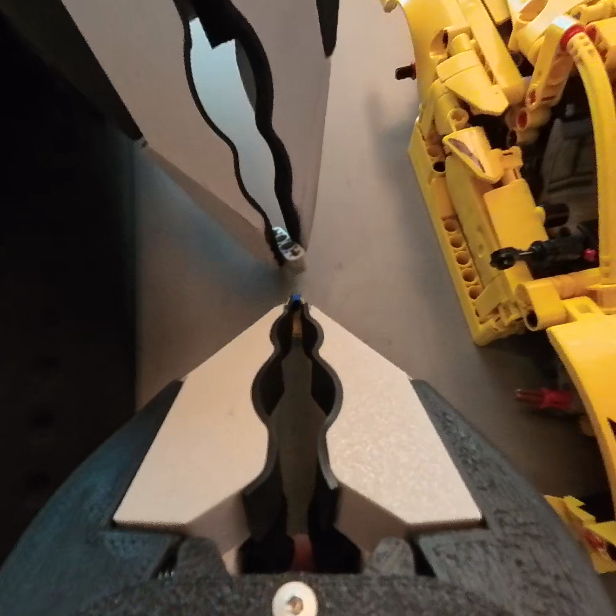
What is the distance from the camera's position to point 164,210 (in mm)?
189

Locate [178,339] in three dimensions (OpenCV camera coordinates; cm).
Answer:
(-5.6, 1.5, 16.1)

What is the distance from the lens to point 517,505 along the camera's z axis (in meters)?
0.063

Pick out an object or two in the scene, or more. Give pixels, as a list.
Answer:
- tiny blue-tipped pin [295,300]

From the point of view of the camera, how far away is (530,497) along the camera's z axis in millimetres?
65

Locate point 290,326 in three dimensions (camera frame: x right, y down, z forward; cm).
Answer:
(-0.6, 0.7, 12.5)

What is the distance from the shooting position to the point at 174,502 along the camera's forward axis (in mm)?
63

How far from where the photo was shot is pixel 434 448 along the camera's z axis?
7.5 cm

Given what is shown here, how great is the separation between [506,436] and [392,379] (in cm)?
7.3

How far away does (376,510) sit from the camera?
6.2cm

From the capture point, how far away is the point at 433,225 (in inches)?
6.88

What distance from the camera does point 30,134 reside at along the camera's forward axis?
18.5cm

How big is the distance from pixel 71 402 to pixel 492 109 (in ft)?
0.591

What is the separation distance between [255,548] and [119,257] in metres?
0.133

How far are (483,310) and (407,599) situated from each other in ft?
0.370

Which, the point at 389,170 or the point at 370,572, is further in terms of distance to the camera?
the point at 389,170
